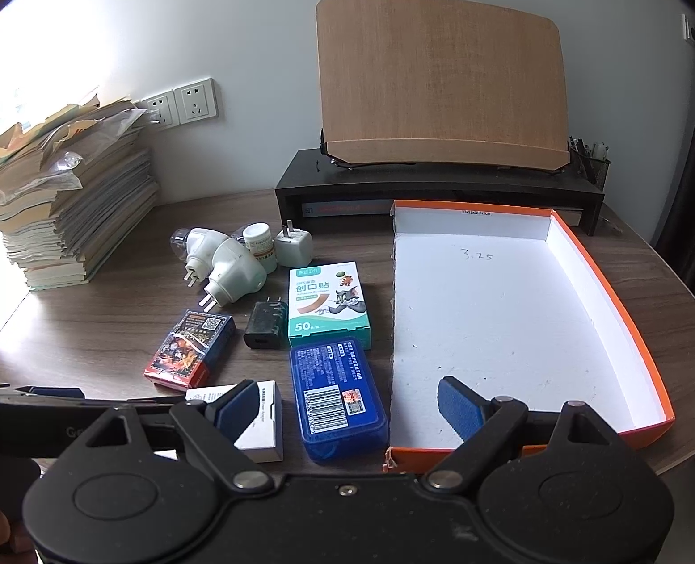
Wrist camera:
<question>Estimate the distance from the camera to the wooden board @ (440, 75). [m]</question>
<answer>~0.401 m</answer>
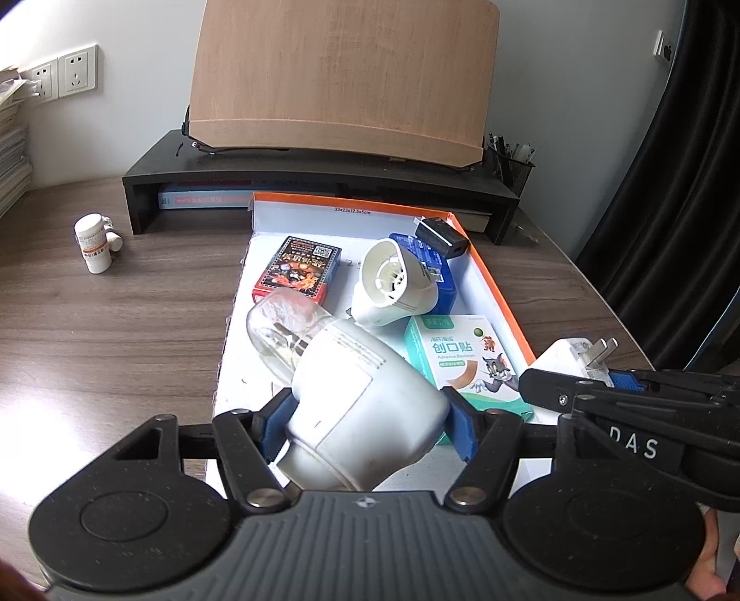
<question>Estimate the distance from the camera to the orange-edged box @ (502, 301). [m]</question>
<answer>~0.278 m</answer>
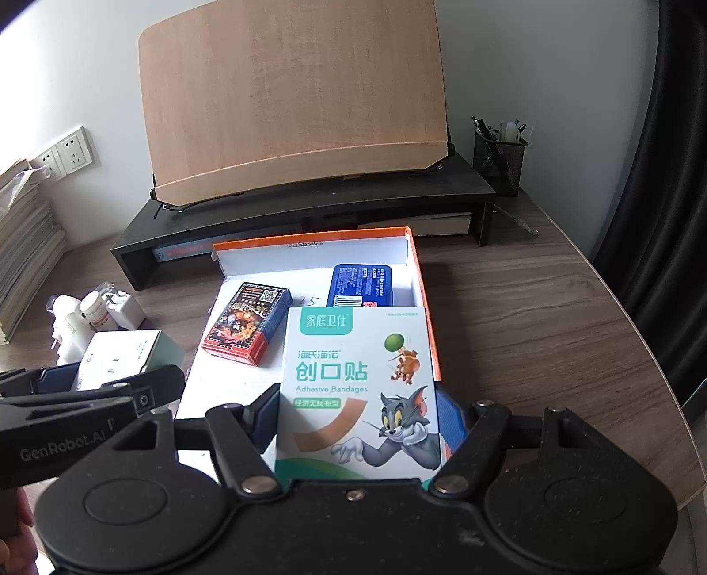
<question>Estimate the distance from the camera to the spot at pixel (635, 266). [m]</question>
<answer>~0.542 m</answer>
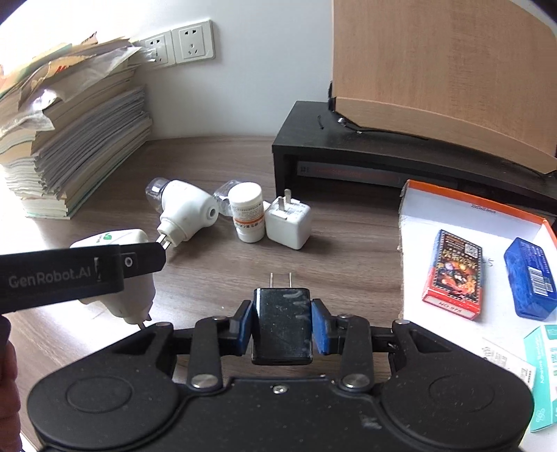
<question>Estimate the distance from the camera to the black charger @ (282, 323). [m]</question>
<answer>~0.126 m</answer>
